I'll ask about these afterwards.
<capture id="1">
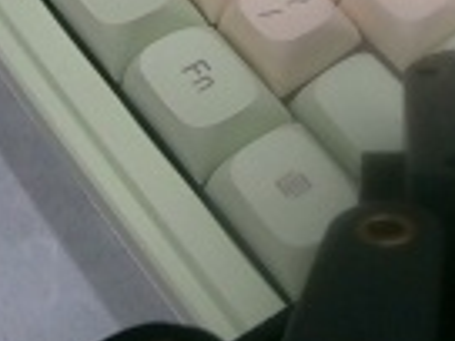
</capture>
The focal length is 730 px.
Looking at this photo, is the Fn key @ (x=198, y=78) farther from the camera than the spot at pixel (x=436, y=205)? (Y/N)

Y

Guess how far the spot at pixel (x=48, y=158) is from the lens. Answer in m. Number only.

0.144

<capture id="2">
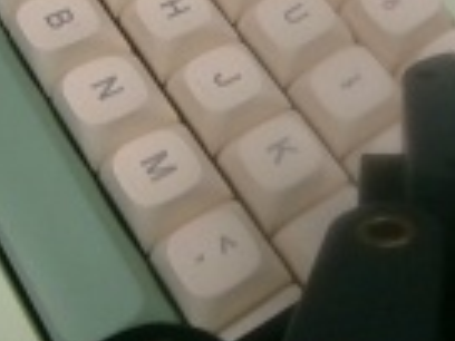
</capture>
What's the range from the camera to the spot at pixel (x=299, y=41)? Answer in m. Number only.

0.141

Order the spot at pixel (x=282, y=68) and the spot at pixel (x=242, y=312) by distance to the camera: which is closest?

spot at pixel (x=242, y=312)

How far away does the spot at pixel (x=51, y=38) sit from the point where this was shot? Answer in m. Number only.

0.145

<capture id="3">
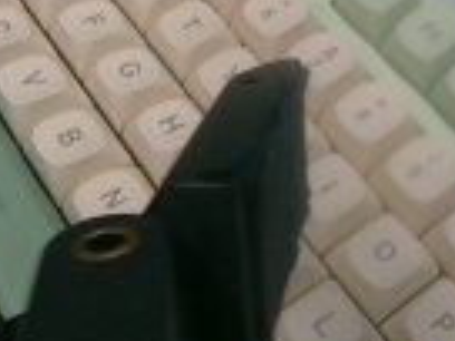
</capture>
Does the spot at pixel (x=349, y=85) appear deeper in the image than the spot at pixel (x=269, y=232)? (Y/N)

Y

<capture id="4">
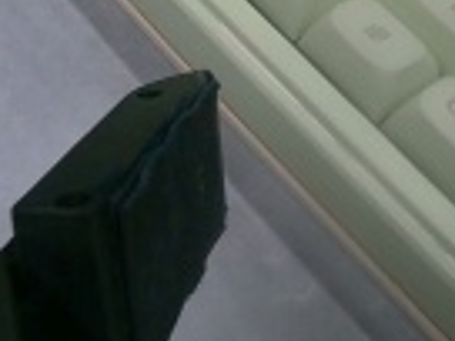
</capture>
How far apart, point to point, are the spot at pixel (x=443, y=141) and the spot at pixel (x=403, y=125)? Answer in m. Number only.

0.008

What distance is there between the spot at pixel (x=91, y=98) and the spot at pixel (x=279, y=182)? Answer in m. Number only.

0.041

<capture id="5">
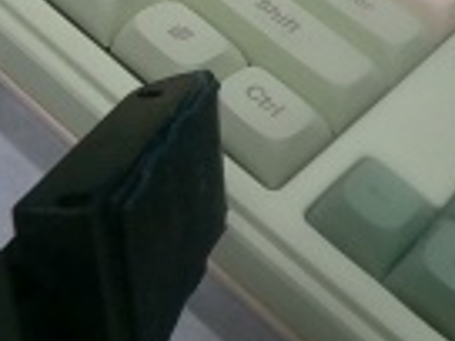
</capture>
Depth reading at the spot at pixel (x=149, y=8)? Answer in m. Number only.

0.155

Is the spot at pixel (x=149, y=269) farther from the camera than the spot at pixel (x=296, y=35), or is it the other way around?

spot at pixel (x=296, y=35)

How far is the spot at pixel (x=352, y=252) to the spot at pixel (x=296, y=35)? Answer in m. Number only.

0.049

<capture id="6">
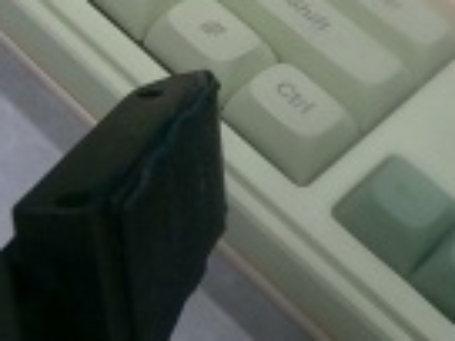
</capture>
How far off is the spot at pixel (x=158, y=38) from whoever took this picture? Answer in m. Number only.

0.155

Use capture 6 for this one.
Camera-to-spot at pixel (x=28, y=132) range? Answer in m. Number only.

0.169

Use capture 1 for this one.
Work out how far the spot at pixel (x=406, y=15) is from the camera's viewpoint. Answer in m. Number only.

0.115

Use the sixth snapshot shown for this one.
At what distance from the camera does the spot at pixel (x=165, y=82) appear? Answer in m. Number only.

0.100

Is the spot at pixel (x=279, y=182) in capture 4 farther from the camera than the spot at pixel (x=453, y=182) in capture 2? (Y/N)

Y

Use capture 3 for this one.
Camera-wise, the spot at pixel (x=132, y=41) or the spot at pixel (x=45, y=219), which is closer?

spot at pixel (x=45, y=219)

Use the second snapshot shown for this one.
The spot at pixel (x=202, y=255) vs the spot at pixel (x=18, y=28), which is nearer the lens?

spot at pixel (x=202, y=255)

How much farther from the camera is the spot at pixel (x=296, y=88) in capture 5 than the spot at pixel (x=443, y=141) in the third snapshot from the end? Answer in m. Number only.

0.028

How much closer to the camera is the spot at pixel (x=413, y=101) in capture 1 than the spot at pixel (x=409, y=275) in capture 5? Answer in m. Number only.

0.042

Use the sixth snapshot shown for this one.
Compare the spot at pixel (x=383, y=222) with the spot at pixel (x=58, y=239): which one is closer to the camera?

spot at pixel (x=58, y=239)

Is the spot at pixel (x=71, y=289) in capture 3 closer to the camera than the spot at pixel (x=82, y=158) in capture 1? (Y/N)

Y

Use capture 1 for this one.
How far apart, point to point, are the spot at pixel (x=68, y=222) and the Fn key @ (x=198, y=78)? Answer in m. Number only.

0.039

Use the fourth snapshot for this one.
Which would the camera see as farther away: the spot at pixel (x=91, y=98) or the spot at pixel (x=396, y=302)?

spot at pixel (x=91, y=98)

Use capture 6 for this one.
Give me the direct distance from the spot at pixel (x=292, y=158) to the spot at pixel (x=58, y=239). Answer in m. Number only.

0.075

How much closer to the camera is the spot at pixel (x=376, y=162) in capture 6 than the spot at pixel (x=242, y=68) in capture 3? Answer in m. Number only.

0.031

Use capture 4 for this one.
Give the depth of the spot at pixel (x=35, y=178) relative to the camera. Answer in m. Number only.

0.146

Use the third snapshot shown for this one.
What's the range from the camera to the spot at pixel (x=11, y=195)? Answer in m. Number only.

0.162

